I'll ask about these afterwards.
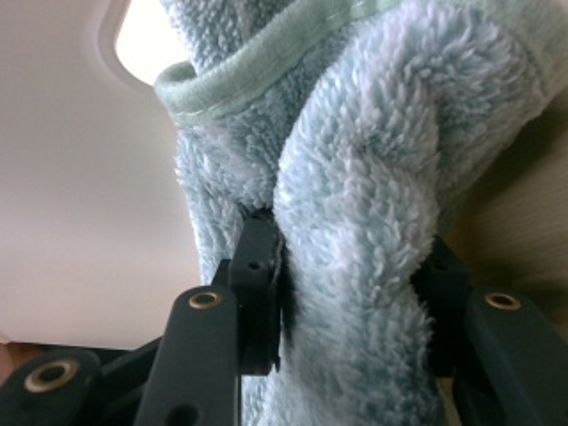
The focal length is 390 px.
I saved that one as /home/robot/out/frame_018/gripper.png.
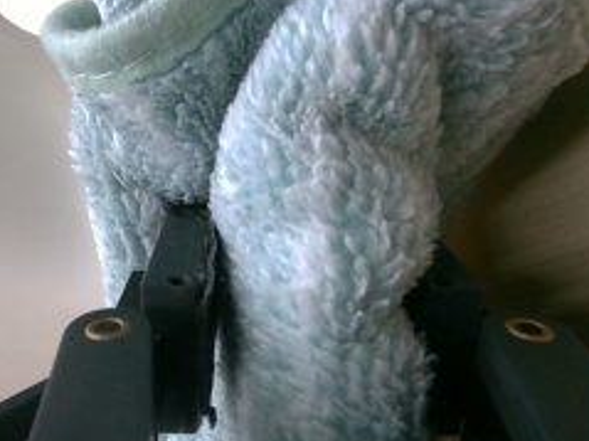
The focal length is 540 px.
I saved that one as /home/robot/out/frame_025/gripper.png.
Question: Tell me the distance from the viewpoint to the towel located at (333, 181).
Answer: ~3 inches.

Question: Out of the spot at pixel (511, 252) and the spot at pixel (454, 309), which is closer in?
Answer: The spot at pixel (454, 309).

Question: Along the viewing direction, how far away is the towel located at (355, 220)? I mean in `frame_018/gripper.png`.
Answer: ~3 inches.

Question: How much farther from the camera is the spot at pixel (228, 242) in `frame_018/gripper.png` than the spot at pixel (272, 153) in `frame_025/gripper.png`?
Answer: 1 inch.

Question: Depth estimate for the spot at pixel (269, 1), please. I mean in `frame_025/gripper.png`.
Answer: ~3 inches.

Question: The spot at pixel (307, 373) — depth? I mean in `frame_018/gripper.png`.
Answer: ~3 inches.

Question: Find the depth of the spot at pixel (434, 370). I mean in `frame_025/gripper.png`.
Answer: ~3 inches.

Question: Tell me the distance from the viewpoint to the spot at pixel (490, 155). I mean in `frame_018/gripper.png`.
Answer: ~3 inches.

